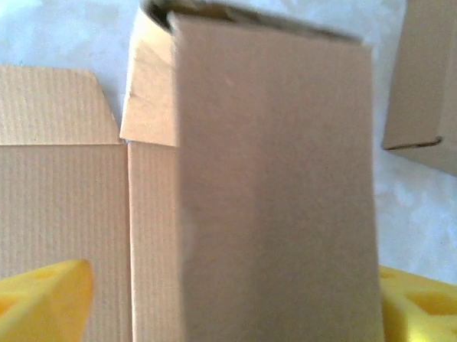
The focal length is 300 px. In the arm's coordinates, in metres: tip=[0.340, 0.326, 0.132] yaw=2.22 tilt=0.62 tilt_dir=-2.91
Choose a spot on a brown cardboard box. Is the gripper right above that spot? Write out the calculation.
Brown cardboard box: pixel (420, 135)
Going straight down, the gripper lands at: (214, 275)
Error right in the image ≈ 0.190 m
Error up in the image ≈ 0.069 m
Image right, in the arm's axes = (cos(yaw), sin(yaw)) = (cos(2.22), sin(2.22)) = (-0.605, 0.797)
Image up, in the arm's axes = (-sin(yaw), cos(yaw)) = (-0.797, -0.605)
Move = error right × image right + error up × image up = 0.190 × (-0.605, 0.797) + 0.069 × (-0.797, -0.605) = (-0.170, 0.110) m
New position = tip + move = (0.340, 0.326) + (-0.170, 0.110) = (0.170, 0.436) m
Length of the move = √((-0.170)² + 0.110²) = 0.202 m
Lined up (within 0.02 m)? 0.202 ≥ 0.02, so no
